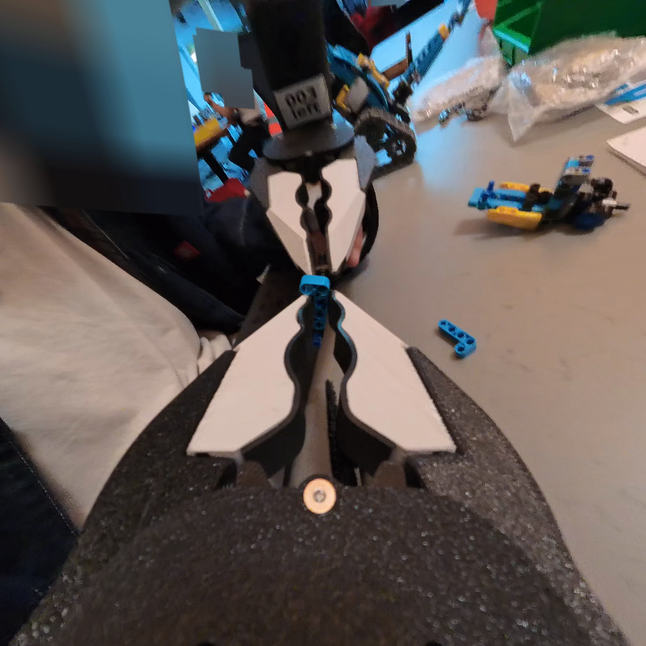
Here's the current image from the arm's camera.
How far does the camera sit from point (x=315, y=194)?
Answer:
36.4cm
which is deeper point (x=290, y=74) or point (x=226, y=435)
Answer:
Point (x=290, y=74)
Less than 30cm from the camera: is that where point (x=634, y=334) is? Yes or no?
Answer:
Yes
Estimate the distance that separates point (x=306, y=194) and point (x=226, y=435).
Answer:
17.6cm
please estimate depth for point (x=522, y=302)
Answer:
19.3cm
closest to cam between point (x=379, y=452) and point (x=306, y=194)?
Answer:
Point (x=379, y=452)
